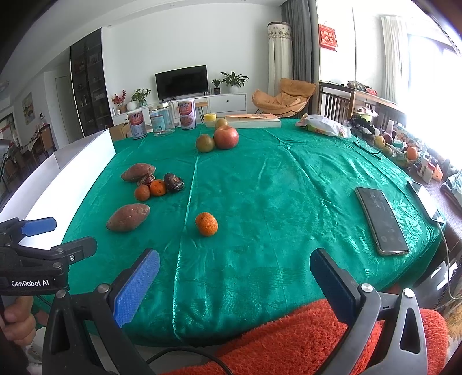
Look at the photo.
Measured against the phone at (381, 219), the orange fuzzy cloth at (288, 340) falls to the left in the image.
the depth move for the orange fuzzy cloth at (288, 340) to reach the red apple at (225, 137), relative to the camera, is farther
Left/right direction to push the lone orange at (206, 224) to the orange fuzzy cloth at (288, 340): right.
